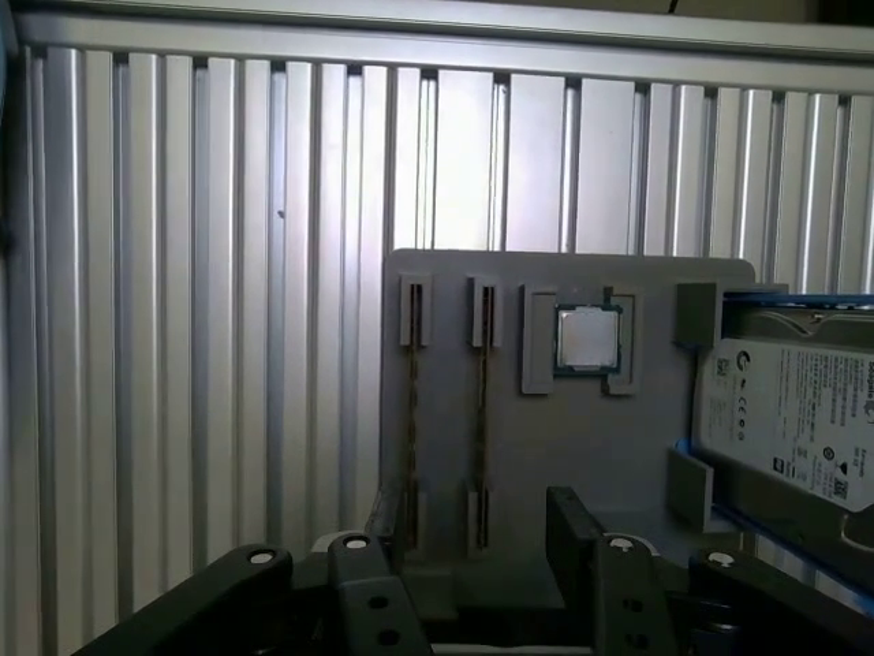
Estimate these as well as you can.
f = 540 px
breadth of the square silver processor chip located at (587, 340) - 3.3 cm
